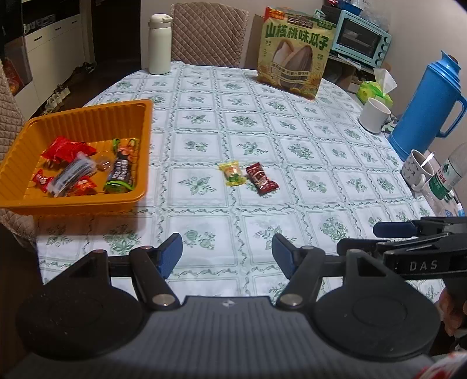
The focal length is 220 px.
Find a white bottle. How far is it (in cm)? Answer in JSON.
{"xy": [158, 44], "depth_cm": 49.5}
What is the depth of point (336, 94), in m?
0.68
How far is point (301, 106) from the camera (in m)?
0.55
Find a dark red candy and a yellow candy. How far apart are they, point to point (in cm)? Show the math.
Dark red candy: pixel (260, 178), depth ≈ 32.9 cm
Yellow candy: pixel (232, 173), depth ≈ 32.9 cm
Offset in the image plane ≈ 4.2 cm
Depth offset = 32.9 − 32.9 = 0.0 cm
Distance = √(offset in the image plane² + depth offset²) = √(4.2² + 0.0²) = 4.2 cm
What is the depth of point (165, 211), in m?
0.28
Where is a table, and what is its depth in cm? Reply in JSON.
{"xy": [292, 140], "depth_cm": 42.8}
